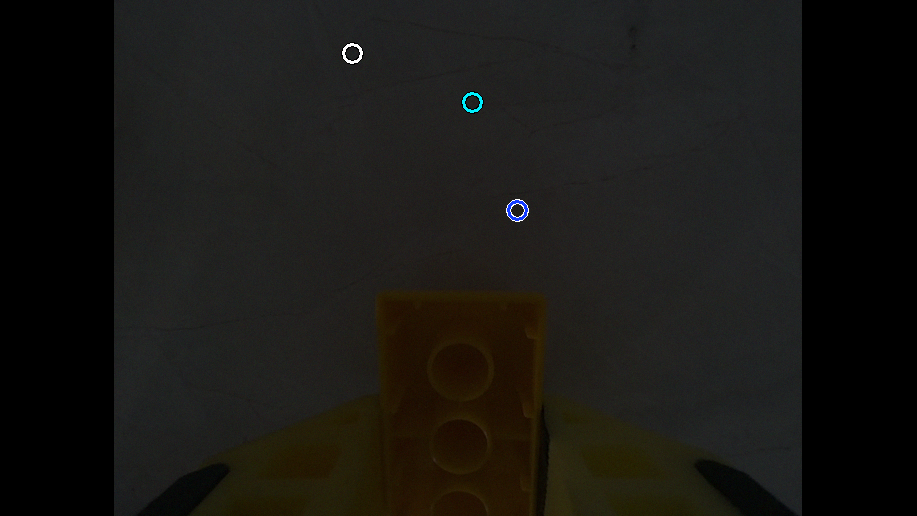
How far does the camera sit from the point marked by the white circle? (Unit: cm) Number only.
9.4
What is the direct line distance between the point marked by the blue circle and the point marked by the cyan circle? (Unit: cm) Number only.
2.6
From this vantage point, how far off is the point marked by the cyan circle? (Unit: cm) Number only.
9.4
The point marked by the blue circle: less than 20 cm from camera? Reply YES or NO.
YES
